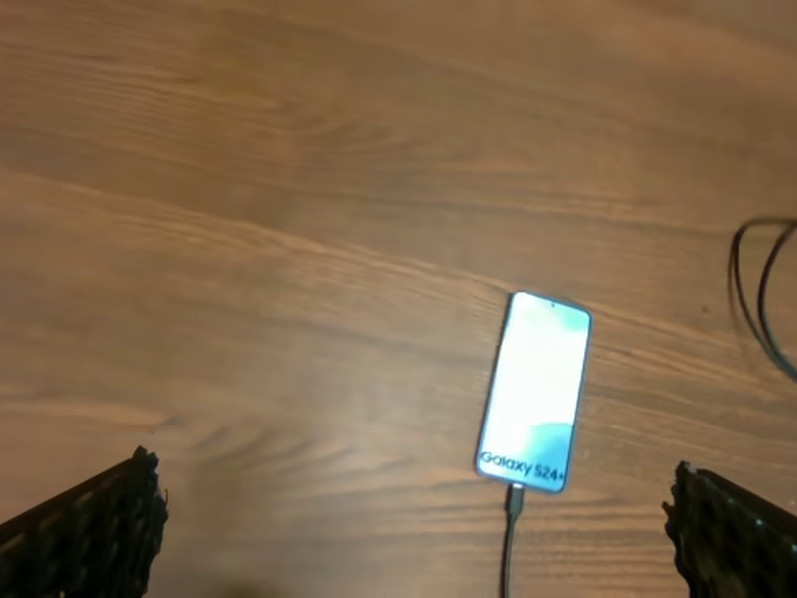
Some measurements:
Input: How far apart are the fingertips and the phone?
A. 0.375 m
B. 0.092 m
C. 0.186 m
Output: A
